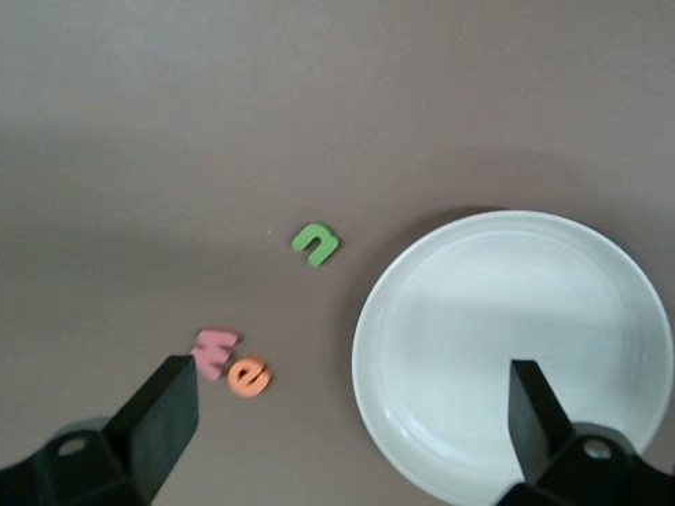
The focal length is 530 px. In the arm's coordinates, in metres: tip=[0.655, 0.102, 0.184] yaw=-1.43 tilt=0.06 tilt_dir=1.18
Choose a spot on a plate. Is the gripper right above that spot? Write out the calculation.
Plate: pixel (501, 286)
Where the gripper would land: (387, 244)
Offset right in the picture ≈ 0.073 m
Offset up in the picture ≈ -0.027 m
Picture right, in the arm's axes = (cos(yaw), sin(yaw)) = (cos(-1.43), sin(-1.43)) = (0.140, -0.990)
Picture up, in the arm's axes = (-sin(yaw), cos(yaw)) = (0.990, 0.140)
Move = offset right × picture right + offset up × picture up = 0.073 × (0.140, -0.990) + (-0.027) × (0.990, 0.140) = (-0.017, -0.076) m
Target = tip + move = (0.655, 0.102) + (-0.017, -0.076) = (0.638, 0.026) m
Distance to move = √((-0.017)² + (-0.076)²) = 0.078 m
Lined up (within 0.02 m)? 0.078 ≥ 0.02, so no
